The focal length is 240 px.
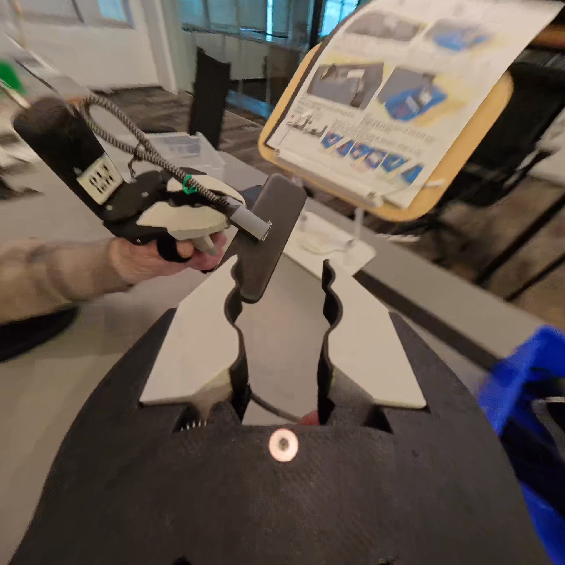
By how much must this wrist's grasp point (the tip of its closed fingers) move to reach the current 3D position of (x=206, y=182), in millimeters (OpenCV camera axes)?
(-70, -76, 62)

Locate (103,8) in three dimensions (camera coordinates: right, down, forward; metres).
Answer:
(-2.622, -4.007, 3.465)

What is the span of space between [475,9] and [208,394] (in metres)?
0.67

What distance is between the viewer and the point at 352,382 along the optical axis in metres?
0.07

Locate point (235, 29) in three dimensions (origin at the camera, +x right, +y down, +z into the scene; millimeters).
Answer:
(-921, -4970, 4653)

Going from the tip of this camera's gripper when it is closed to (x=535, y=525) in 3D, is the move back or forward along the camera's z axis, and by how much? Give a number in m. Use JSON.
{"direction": "forward", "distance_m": 0.102}

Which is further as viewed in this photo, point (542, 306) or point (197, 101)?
point (542, 306)

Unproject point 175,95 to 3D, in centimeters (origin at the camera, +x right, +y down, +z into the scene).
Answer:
(-192.0, -335.3, 424.4)

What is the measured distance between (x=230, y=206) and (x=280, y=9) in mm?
7149

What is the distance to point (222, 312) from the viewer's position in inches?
3.56

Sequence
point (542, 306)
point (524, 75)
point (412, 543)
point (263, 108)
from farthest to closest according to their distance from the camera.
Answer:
1. point (263, 108)
2. point (542, 306)
3. point (524, 75)
4. point (412, 543)

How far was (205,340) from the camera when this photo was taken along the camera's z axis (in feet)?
0.26

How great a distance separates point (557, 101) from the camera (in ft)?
4.34

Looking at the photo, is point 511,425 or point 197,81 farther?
point 197,81

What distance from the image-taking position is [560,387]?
0.946 feet

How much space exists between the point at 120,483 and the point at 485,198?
6.416 feet

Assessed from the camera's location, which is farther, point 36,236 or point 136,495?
point 36,236

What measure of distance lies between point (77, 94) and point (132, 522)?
209.5cm

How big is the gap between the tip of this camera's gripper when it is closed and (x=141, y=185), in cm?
18.8

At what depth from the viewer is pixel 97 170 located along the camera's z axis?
223 mm

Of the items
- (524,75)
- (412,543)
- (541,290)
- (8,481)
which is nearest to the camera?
(412,543)

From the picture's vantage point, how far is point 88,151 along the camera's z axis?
0.21m

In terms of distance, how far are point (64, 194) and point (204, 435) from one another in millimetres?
778

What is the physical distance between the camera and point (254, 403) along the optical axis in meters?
0.31

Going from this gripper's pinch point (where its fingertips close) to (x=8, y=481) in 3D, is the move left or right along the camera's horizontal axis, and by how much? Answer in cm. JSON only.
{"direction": "left", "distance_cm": 27.8}

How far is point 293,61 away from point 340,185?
5.46m

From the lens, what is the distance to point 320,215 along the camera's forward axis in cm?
63.8
